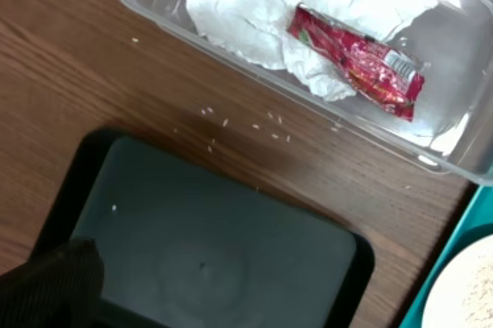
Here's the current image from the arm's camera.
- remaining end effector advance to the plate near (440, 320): 196 mm
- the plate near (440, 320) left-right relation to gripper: right
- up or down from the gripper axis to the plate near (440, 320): down
